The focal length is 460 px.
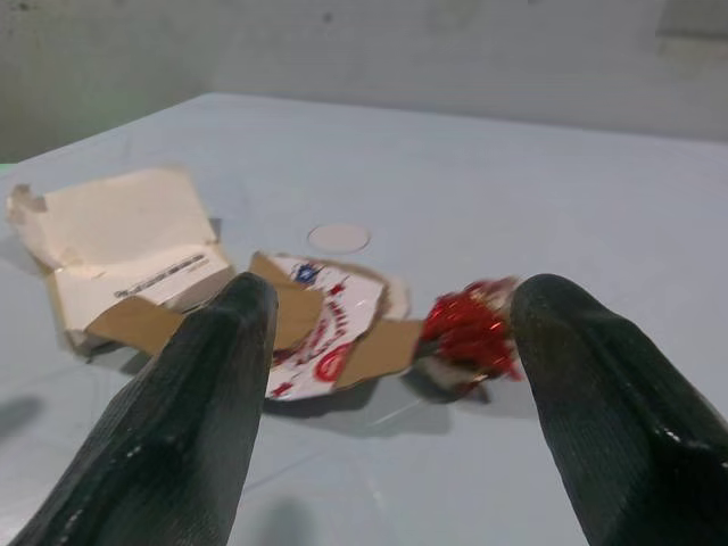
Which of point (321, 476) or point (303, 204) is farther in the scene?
point (303, 204)

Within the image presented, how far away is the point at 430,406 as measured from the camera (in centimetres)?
23.5

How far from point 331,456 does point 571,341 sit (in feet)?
0.53

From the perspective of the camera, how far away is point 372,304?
0.937 feet

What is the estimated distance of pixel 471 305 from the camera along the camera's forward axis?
0.796 ft

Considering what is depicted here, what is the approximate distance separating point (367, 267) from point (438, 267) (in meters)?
0.05

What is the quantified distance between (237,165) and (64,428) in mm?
341

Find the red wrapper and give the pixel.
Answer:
(473, 330)

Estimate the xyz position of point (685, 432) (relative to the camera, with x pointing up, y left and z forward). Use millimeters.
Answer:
(-21, -41, 57)

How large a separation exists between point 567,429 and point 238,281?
0.222 ft

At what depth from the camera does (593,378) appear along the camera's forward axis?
0.07 meters

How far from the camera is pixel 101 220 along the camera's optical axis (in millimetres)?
338

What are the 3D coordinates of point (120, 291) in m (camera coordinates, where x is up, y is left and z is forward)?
(-0.014, 0.153, 0.296)

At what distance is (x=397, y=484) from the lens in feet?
0.66

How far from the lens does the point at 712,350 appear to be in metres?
0.27

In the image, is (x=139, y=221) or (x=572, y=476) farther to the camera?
(x=139, y=221)

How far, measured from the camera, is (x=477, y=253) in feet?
1.16

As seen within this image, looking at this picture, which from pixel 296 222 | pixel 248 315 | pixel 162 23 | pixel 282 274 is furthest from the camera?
pixel 162 23
